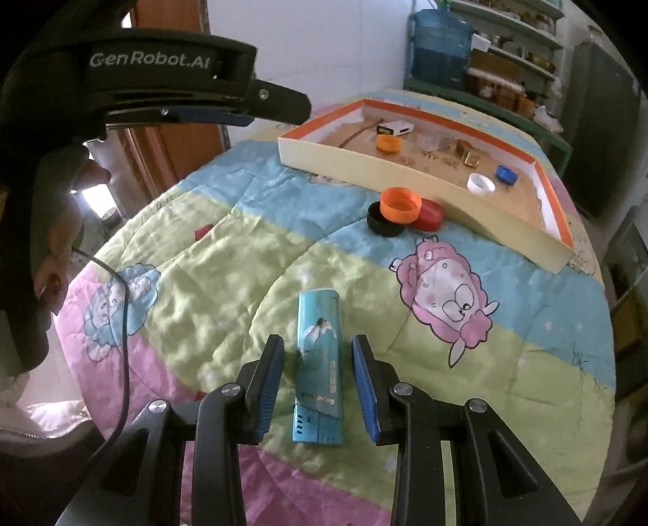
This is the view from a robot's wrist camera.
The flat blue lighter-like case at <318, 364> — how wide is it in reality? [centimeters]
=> 2.2 centimeters
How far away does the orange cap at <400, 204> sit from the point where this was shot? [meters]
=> 0.166 meters
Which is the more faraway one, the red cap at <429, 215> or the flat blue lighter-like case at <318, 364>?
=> the red cap
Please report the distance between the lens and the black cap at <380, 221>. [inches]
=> 6.7 inches
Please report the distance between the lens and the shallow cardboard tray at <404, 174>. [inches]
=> 7.1 inches
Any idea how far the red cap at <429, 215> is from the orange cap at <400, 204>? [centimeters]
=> 2.7 centimeters
